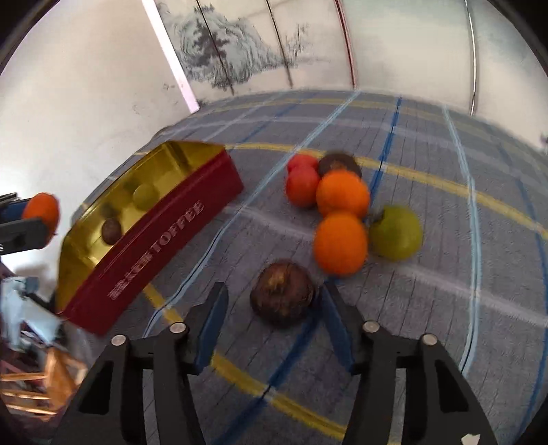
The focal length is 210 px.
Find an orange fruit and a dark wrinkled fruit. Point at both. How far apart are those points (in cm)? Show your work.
Orange fruit: pixel (339, 248), depth ≈ 11.3 cm
Dark wrinkled fruit: pixel (282, 295), depth ≈ 10.7 cm
Gap in the image plane ≈ 4.0 cm
Depth gap = 11.3 - 10.7 = 0.6 cm
Straight-line distance = sqrt(gap in the image plane^2 + depth gap^2) = sqrt(4.0^2 + 0.6^2) = 4.0 cm
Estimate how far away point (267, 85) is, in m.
1.082
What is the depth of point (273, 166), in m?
0.231
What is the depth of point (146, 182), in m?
0.281
